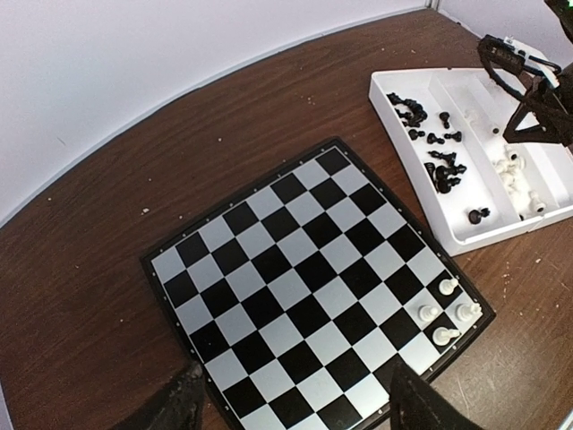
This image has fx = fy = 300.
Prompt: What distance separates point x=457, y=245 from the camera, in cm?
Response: 27.6 cm

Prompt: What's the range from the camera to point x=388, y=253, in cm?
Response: 29.8 cm

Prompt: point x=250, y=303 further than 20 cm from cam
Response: Yes

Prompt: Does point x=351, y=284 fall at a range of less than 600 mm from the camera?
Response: Yes

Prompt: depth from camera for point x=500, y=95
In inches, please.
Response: 16.2 in

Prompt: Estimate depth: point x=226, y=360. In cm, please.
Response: 26.3 cm

